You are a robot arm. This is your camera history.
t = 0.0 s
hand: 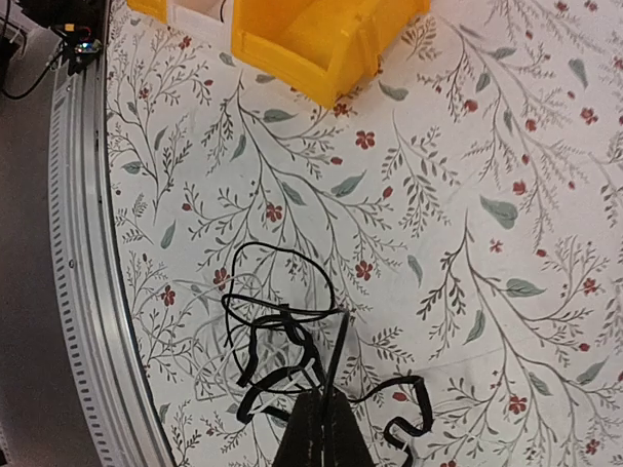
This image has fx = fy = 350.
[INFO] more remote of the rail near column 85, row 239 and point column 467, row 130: The rail near column 85, row 239.
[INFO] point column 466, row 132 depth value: 25.1 centimeters.
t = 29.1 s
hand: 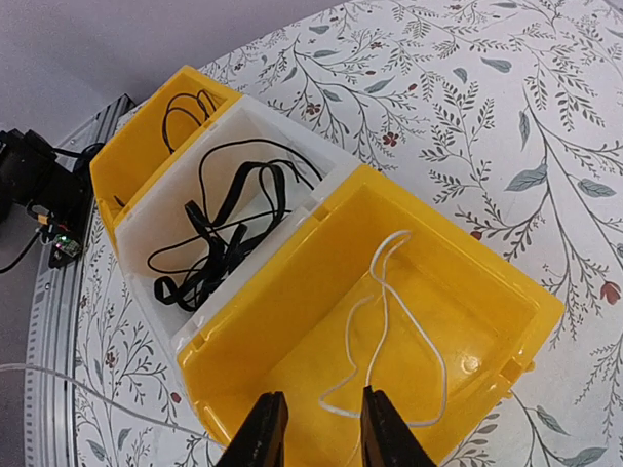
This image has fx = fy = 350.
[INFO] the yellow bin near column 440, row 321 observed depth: 19.9 centimeters.
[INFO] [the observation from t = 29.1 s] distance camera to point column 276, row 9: 45.1 centimeters.
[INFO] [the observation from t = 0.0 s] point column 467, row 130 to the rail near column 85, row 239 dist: 41.5 centimeters.
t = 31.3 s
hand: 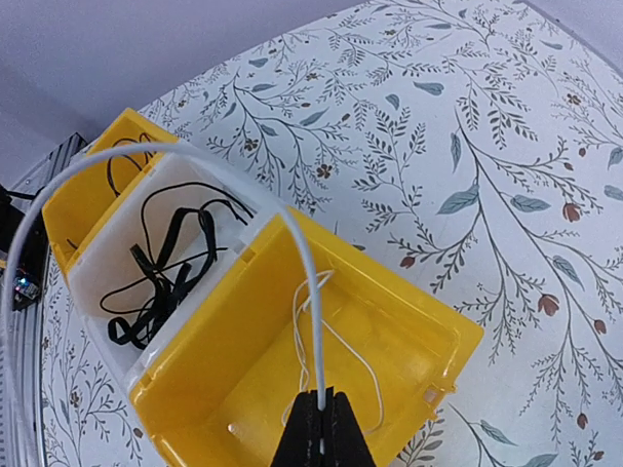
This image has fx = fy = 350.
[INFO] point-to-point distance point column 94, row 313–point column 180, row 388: 12.1 centimeters.
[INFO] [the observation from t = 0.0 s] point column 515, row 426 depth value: 21.0 centimeters.
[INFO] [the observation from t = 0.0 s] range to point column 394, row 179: 26.4 centimeters.
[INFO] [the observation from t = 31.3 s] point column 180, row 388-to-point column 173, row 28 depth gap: 25.1 centimeters.
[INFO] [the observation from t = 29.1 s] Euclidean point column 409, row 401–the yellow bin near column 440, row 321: 5.1 centimeters.
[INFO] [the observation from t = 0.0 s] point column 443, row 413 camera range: 22.9 centimeters.
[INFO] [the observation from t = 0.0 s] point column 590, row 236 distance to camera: 21.2 centimeters.
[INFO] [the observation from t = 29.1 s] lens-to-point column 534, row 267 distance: 19.1 centimeters.
